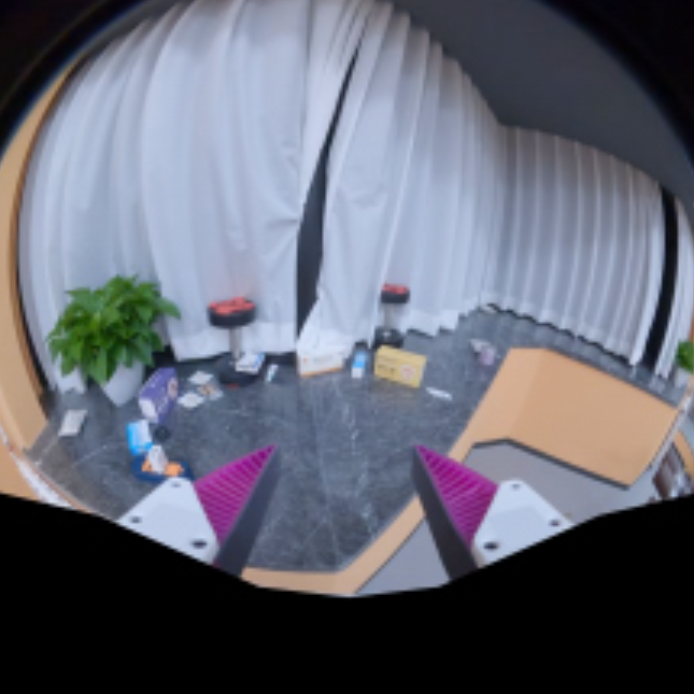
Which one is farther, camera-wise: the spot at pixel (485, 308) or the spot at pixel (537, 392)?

the spot at pixel (485, 308)

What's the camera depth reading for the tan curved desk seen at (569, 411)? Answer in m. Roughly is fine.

approx. 1.5 meters

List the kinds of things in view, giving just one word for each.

Curtains, plant, pot, boxes, floor, gripper

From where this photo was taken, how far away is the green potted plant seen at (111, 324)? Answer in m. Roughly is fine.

approx. 0.6 meters

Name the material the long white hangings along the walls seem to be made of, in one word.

Fabric

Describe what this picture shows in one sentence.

A gripper with two magenta-lined fingers is held over a room with white curtains, where boxes, small items, a leafy potted plant and two red-and-black stool-like objects sit on a dark marbled floor.

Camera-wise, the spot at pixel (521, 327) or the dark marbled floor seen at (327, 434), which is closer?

the dark marbled floor seen at (327, 434)

